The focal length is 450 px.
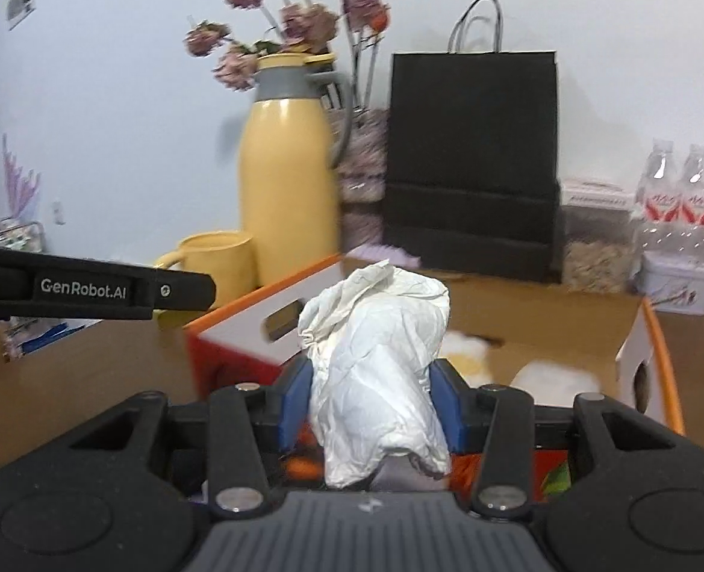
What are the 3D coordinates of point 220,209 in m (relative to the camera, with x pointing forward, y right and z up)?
(0.987, -0.301, 0.171)

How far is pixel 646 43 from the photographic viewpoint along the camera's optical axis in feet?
1.625

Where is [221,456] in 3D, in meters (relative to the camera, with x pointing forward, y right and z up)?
(0.070, -0.022, -0.029)

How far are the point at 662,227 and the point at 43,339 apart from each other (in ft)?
6.017

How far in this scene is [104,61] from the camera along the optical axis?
3.492 feet

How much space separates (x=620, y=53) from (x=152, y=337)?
74.7cm

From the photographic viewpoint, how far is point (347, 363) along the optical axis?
12.7 cm

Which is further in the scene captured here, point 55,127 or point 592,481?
point 55,127

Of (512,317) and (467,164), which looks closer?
(512,317)

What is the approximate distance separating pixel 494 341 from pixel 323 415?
1.145 ft

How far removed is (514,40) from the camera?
59.7 centimetres

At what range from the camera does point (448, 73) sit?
0.573m

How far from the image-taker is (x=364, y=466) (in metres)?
0.109

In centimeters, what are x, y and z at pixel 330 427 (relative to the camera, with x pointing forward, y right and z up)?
(11.9, -0.6, -3.9)

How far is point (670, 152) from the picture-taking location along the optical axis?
0.511 meters

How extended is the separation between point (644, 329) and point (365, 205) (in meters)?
0.465

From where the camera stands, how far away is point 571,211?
523mm

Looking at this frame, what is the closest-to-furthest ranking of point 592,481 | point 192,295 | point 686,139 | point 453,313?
point 592,481 → point 192,295 → point 453,313 → point 686,139

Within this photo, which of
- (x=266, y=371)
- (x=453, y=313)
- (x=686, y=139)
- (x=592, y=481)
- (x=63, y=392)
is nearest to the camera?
(x=592, y=481)

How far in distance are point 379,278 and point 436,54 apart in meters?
0.536

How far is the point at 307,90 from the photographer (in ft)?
1.789

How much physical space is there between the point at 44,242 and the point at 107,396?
156.8 cm

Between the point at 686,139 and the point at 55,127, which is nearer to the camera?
the point at 686,139
